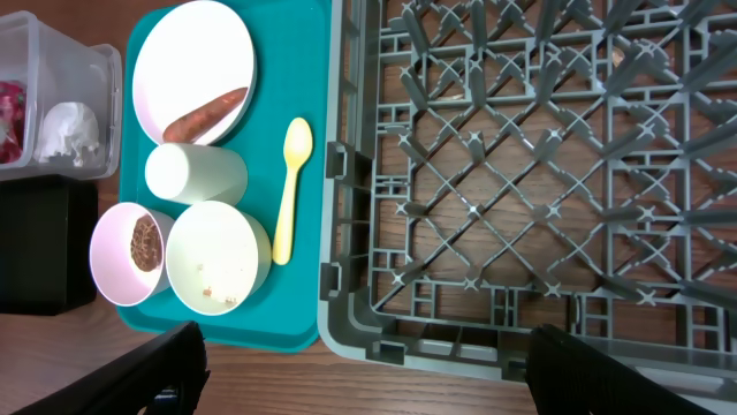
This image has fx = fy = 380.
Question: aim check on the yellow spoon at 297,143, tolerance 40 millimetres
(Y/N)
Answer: N

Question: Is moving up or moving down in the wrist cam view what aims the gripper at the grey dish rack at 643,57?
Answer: up

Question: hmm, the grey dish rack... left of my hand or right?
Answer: right

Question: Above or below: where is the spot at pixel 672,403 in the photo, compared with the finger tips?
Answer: below

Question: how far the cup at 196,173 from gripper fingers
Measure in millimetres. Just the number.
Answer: 326

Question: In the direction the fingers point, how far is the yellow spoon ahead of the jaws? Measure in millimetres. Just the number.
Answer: 325

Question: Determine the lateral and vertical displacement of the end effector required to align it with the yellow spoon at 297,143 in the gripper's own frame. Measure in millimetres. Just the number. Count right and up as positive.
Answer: [-75, -36]

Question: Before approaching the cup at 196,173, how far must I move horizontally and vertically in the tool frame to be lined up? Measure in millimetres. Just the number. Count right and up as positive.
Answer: [-168, -52]

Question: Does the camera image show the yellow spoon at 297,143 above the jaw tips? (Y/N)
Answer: Y

